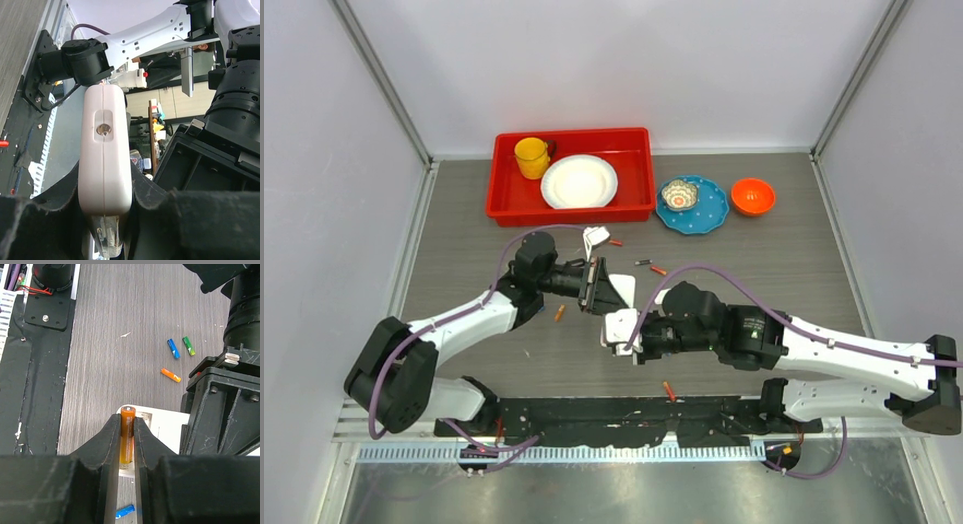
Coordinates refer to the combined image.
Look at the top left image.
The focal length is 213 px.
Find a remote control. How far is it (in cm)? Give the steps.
Pixel: (104, 152)
Edges: (78, 171), (130, 171)
Size in the image = 130 - 78 = 52 px
Actual size ≈ 1.7 cm
Distance from the camera = focal length · actual size / size in the image = 213 · 1.7 / 52 = 7.0 cm
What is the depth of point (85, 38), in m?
0.745
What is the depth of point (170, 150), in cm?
17.2
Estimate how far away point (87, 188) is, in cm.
6.7
